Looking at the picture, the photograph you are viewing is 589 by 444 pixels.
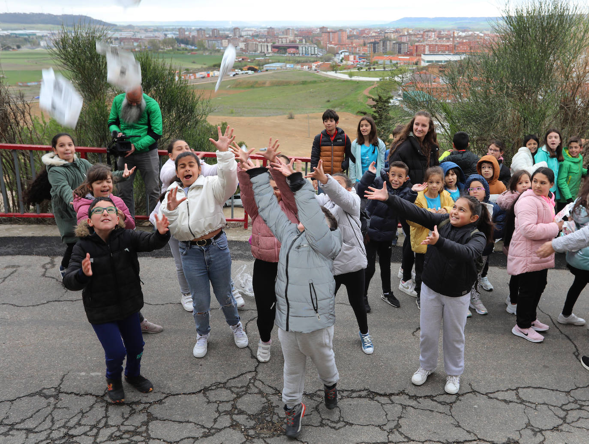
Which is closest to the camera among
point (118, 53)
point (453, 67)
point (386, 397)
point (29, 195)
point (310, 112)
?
point (386, 397)

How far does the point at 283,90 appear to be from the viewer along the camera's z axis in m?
66.7

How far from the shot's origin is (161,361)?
13.6 ft

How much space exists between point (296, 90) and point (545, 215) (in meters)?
64.6

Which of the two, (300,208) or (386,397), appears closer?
(300,208)

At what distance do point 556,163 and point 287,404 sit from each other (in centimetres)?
571

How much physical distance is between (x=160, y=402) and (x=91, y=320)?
86cm

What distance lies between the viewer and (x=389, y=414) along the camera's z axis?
3537mm

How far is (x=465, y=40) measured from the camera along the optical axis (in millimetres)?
17656

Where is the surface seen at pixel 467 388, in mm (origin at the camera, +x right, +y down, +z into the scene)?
(1450, 1398, 3848)

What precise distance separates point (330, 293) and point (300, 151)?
31.6m

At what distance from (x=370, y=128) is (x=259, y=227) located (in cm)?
403

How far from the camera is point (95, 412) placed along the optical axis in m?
3.50

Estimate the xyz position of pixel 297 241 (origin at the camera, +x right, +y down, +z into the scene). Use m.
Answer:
(0.02, 0.13, 3.04)

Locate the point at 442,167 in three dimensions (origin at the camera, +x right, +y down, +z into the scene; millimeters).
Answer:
(1740, -641, 5422)

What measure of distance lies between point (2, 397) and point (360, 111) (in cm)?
2967

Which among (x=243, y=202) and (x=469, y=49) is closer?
(x=243, y=202)

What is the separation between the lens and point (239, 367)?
13.4ft

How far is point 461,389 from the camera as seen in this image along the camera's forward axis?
3.84 metres

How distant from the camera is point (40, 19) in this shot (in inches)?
303

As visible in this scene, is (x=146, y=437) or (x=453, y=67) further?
(x=453, y=67)

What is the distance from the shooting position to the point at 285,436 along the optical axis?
129 inches

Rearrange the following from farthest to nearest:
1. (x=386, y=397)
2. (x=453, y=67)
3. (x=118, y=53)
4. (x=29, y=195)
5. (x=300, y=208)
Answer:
1. (x=453, y=67)
2. (x=118, y=53)
3. (x=29, y=195)
4. (x=386, y=397)
5. (x=300, y=208)
